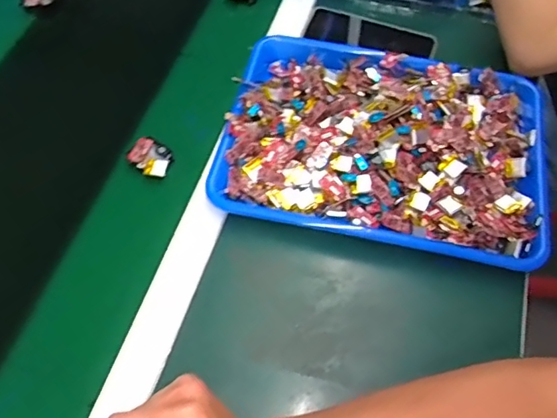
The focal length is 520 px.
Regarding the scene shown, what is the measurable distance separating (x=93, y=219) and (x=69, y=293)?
0.075 metres

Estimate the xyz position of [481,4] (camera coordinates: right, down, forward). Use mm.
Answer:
(258, -260, 661)

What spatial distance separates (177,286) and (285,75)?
0.876 ft

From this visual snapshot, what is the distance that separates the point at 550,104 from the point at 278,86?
18.21 inches

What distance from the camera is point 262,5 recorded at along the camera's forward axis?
0.700 m

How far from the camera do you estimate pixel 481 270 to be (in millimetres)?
477

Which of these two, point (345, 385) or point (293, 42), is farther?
point (293, 42)

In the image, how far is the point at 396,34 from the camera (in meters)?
0.673

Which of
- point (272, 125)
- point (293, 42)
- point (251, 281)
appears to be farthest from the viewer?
point (293, 42)

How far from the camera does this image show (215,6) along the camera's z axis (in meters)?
0.691

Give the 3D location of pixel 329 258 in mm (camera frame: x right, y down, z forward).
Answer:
(48, 47, 496)

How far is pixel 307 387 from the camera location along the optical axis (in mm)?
445

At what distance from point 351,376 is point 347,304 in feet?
0.203

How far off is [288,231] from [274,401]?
0.511ft

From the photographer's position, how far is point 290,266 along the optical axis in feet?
1.639

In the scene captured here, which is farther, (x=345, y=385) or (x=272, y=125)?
(x=272, y=125)

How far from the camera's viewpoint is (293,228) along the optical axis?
1.654ft

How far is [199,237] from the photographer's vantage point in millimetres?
508

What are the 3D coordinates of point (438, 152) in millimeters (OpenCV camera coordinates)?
(161, -56, 522)

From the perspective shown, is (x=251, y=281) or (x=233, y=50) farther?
(x=233, y=50)

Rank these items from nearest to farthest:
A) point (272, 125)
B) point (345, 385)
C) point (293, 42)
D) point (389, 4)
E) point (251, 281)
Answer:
point (345, 385)
point (251, 281)
point (272, 125)
point (293, 42)
point (389, 4)

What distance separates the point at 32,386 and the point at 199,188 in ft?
0.761

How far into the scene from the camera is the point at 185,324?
1.557 ft
